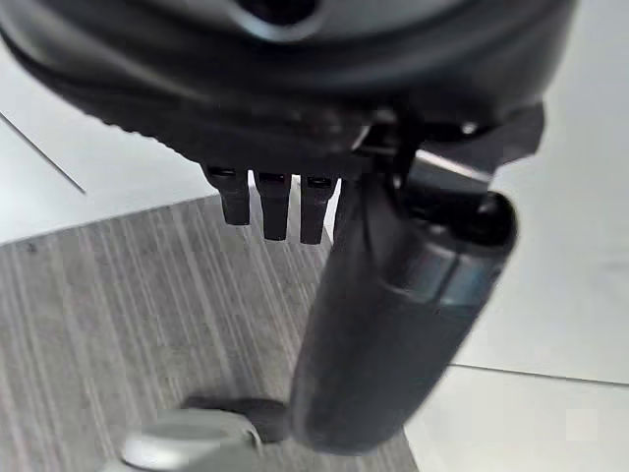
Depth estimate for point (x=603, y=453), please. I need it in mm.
roughly 219mm
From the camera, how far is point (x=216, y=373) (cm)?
roughly 58.3cm
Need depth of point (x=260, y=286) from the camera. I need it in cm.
roughly 64.8cm
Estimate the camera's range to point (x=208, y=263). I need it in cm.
roughly 64.2cm
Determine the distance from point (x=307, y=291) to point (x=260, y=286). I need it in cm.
roughly 10.1cm
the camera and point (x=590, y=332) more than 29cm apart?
no
